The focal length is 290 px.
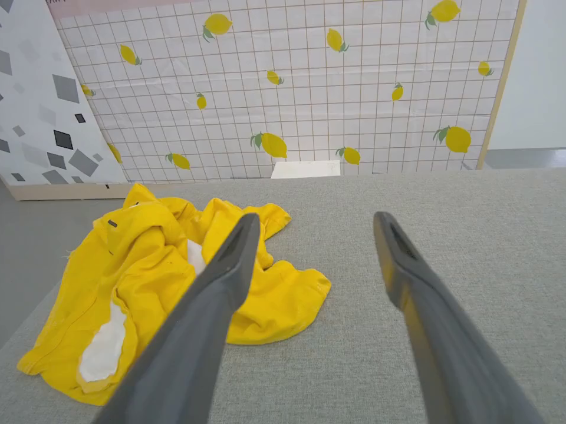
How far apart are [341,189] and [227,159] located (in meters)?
0.679

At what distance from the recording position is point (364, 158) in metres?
0.946

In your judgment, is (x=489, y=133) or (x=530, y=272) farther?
(x=489, y=133)

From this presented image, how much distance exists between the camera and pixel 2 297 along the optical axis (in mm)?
869

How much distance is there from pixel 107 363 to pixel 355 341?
19.1cm

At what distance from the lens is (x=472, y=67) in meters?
0.737

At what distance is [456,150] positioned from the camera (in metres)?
0.883

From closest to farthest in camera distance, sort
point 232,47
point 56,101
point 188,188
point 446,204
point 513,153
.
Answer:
point 446,204, point 188,188, point 232,47, point 56,101, point 513,153

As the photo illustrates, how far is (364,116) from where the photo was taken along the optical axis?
2.830 feet

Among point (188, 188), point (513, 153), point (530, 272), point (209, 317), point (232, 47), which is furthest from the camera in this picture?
point (513, 153)

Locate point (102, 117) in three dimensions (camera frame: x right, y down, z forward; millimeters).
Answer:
(-593, -313, 972)

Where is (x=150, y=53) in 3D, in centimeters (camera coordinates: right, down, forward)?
(-38.0, -45.6, 83.0)

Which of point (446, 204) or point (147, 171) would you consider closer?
point (446, 204)

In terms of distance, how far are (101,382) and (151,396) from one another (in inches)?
8.69

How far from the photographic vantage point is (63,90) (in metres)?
0.926

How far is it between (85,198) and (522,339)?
1.414m

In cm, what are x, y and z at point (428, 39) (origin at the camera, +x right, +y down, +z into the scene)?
(38.5, -46.0, 71.5)

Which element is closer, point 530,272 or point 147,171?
point 530,272

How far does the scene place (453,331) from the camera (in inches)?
2.58

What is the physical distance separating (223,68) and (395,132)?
1.814 ft

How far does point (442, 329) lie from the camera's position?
0.067m

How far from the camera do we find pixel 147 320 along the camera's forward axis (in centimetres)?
22.3

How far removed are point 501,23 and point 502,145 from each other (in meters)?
0.507
